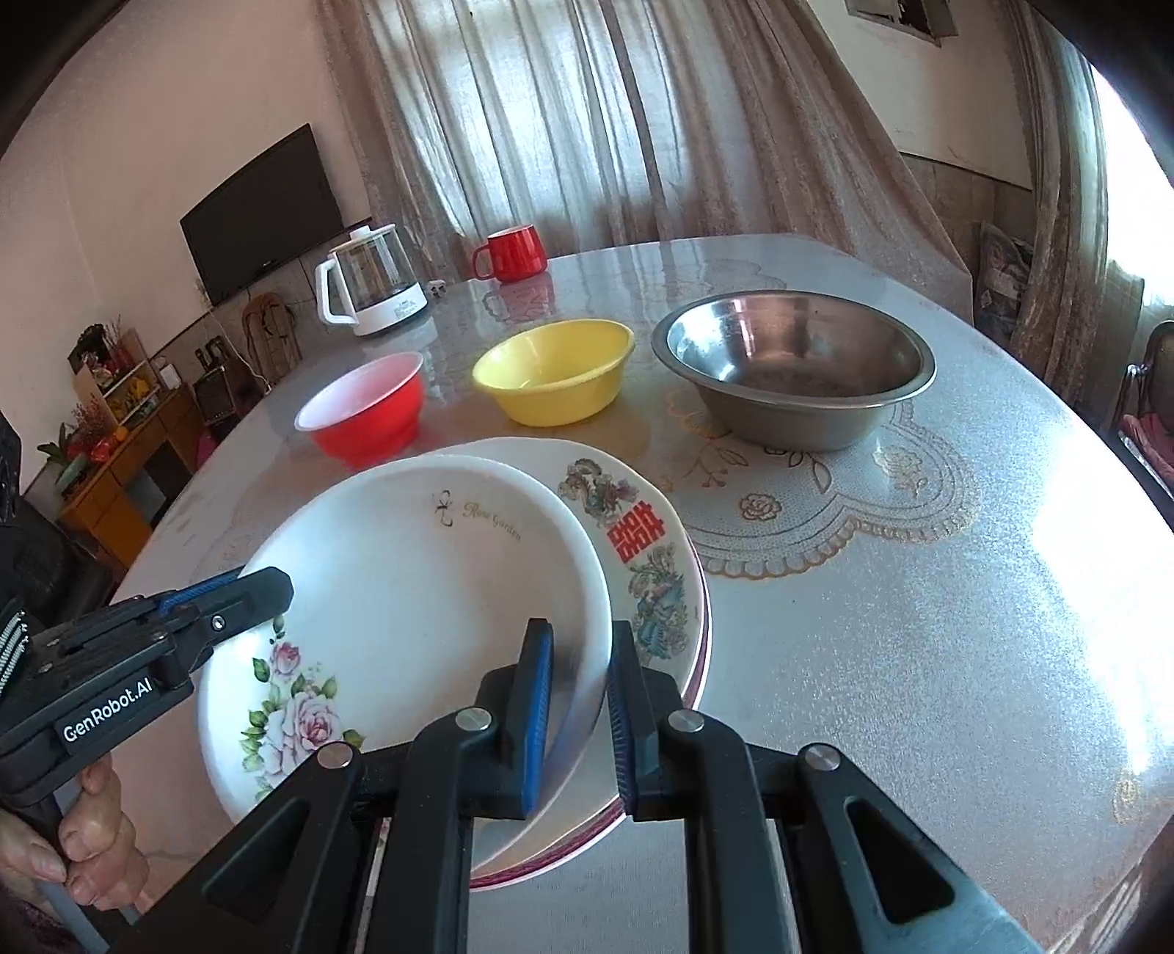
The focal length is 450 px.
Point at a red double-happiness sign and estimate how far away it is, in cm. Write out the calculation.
Pixel: (646, 536)
Endpoints: (614, 545), (656, 515)
Size in pixels = √((656 − 614)² + (545 − 515)²) = 52 px
Physical size ≈ 2.0 cm
Depth = focal length × physical size / size in pixels = 450 × 2.0 / 52 = 17.3 cm
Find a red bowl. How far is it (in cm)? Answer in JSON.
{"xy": [367, 412], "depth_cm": 28.2}
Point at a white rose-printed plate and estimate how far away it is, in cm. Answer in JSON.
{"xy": [412, 588], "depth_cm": 16.2}
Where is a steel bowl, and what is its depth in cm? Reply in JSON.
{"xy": [793, 368], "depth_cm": 27.4}
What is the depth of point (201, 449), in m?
2.061
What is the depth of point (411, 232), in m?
1.571
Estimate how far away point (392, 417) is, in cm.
30.3
